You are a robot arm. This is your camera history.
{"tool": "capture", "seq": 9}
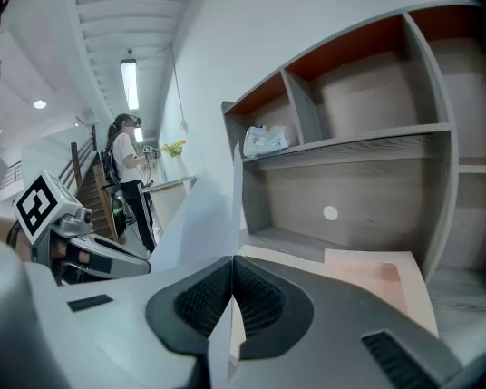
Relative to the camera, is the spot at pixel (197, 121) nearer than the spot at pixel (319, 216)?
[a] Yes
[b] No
b
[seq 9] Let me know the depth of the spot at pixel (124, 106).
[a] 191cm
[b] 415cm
a
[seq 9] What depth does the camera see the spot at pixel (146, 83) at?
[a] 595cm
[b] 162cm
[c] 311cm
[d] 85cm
b
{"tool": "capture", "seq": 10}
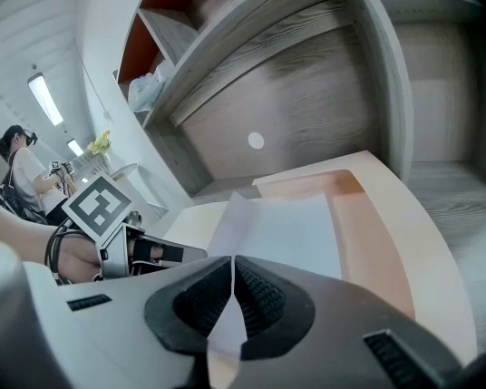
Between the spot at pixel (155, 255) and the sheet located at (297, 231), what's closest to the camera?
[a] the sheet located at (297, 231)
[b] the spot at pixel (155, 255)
b
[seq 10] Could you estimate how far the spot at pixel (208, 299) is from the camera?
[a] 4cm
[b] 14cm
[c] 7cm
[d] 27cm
c
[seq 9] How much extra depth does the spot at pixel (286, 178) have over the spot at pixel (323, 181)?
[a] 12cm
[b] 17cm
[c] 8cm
a
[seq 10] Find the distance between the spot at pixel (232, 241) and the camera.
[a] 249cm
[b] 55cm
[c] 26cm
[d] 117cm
c
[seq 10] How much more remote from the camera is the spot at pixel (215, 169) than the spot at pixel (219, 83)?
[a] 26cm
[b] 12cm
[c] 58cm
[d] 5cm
a
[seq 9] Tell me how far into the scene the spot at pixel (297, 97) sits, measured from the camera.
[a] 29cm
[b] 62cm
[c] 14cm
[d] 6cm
a
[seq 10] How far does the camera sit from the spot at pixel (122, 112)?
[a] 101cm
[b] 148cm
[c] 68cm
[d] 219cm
c
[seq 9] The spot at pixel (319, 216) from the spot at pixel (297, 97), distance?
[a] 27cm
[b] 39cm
b
